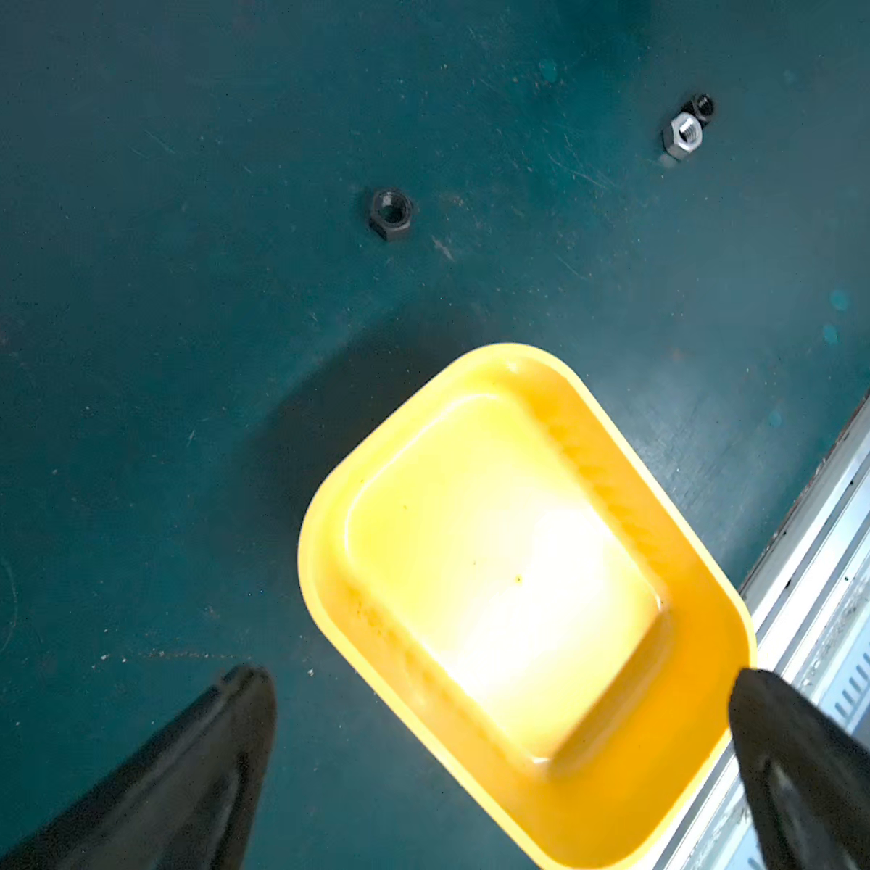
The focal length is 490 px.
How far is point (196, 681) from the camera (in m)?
0.250
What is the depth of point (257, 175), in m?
0.266
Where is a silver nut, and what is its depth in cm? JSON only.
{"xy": [684, 135], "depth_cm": 34.2}
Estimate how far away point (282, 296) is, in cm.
26.8
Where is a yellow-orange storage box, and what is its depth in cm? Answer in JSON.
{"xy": [491, 565], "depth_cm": 29.4}
